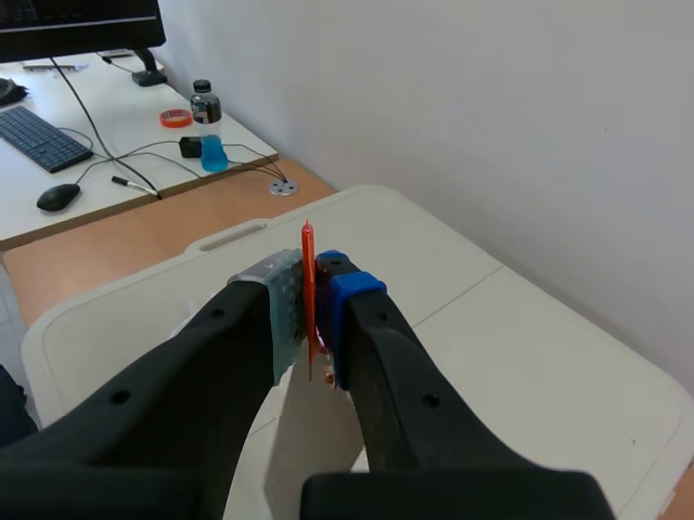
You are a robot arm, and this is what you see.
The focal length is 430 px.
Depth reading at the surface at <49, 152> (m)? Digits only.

1.088

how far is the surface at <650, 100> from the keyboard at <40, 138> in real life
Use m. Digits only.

1.366

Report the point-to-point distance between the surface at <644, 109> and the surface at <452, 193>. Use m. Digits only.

0.340

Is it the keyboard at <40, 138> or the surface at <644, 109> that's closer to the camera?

surface at <644, 109>

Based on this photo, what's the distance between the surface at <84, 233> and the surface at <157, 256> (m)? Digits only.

0.187

